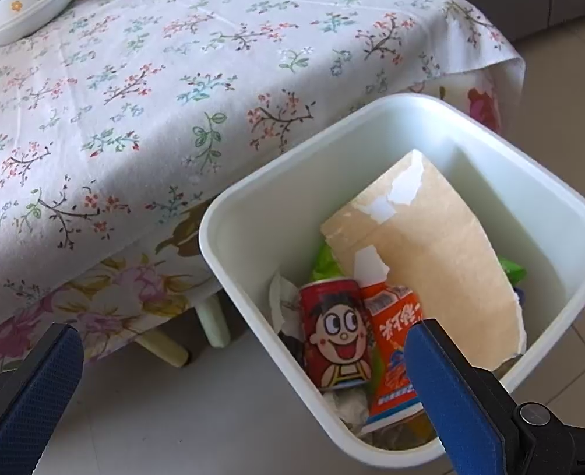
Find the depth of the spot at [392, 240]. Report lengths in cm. I'd say 31.7 cm.
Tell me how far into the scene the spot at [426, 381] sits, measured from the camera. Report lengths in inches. Estimated at 3.9 in.
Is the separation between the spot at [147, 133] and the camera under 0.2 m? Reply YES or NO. NO
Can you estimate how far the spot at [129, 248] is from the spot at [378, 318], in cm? Estimated: 18.8 cm.
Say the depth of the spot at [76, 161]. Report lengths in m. Somewhere near 0.265 m.
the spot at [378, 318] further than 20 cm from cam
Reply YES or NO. YES
